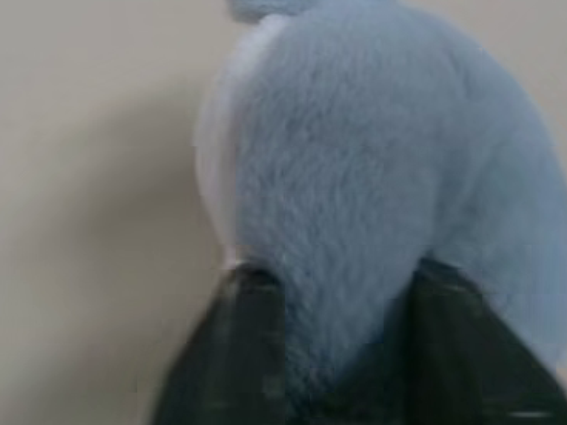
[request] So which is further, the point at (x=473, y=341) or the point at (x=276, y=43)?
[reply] The point at (x=276, y=43)
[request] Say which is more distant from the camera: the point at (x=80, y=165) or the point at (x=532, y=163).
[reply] The point at (x=80, y=165)
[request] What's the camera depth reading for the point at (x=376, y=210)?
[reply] 3 inches
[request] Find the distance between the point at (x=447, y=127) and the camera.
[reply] 4 inches
